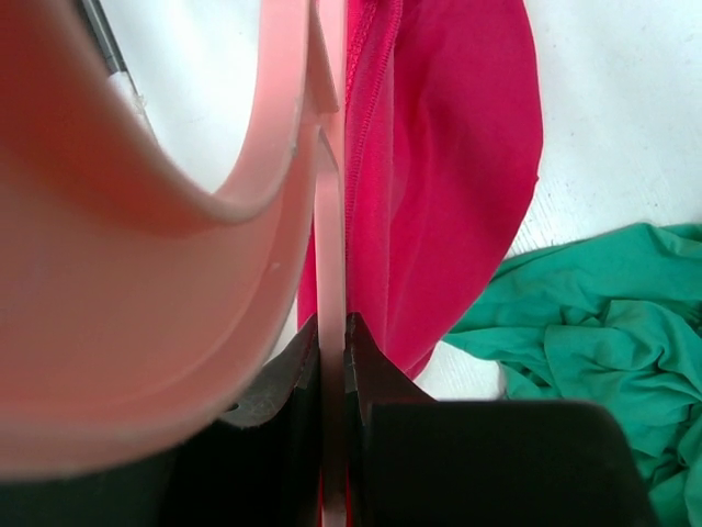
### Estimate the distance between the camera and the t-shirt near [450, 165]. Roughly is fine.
37 cm

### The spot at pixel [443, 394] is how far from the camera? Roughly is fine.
41 cm

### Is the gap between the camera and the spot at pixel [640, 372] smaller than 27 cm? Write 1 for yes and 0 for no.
0

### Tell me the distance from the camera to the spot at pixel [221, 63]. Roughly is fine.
43 cm

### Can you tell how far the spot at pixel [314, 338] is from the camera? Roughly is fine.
12 cm

